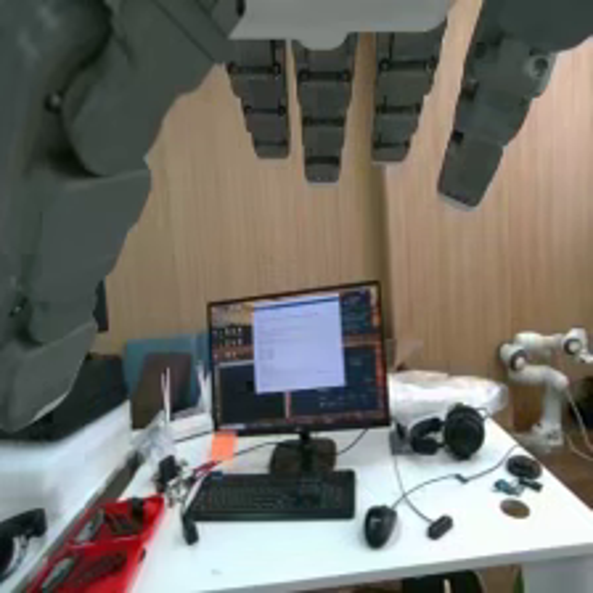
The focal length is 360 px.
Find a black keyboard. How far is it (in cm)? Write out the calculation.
Pixel: (221, 496)
Endpoints: (194, 499), (353, 495)
Apparent size = sqrt((353 - 194)^2 + (499 - 495)^2) = 159 px
Physical size ≈ 42.8 cm
Distance = focal length * physical size / apparent size = 360 * 42.8 / 159 = 96.9 cm
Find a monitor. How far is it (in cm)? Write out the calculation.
Pixel: (303, 364)
Endpoints: (213, 381), (385, 368)
Apparent size = sqrt((385 - 213)^2 + (381 - 368)^2) = 172 px
Physical size ≈ 52.7 cm
Distance = focal length * physical size / apparent size = 360 * 52.7 / 172 = 110.3 cm
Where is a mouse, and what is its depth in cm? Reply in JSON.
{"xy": [379, 522], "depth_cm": 78.6}
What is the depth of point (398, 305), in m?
2.553
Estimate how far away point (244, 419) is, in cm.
112.0
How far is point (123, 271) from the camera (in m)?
2.758
